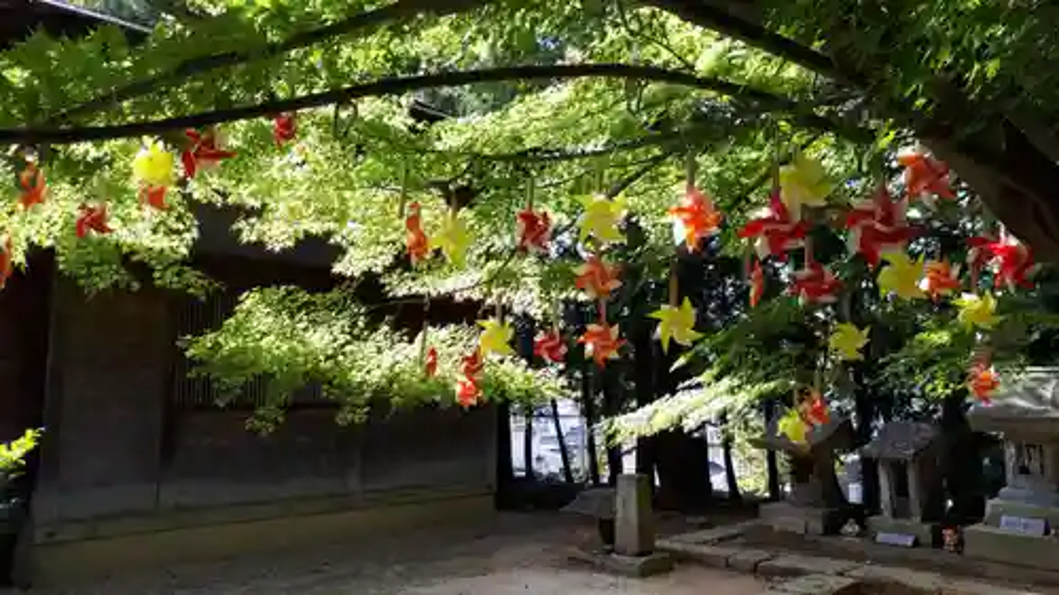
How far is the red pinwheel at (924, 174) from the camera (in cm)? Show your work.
Edges: (898, 154), (953, 196)
Actual span ≈ 14.7 cm
Span in the image = √((953 - 898)² + (196 - 154)²) = 69 px
Focal length ≈ 850 px
Depth = focal length × actual span / span in the image = 850 × 14.7 / 69 = 181.1 cm
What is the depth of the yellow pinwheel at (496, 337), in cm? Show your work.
Edges: (496, 319), (496, 354)
Actual span ≈ 10.7 cm
Span in the image = 354 - 319 = 35 px
Depth = focal length × actual span / span in the image = 850 × 10.7 / 35 = 259.9 cm
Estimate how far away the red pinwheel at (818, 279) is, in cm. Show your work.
Edges: (790, 284), (841, 284)
Actual span ≈ 11.7 cm
Span in the image = 841 - 790 = 51 px
Depth = focal length × actual span / span in the image = 850 × 11.7 / 51 = 195.0 cm
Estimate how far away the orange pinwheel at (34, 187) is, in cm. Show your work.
Edges: (27, 160), (31, 207)
Actual span ≈ 7.7 cm
Span in the image = √((31 - 27)² + (207 - 160)²) = 47 px
Depth = focal length × actual span / span in the image = 850 × 7.7 / 47 = 139.3 cm
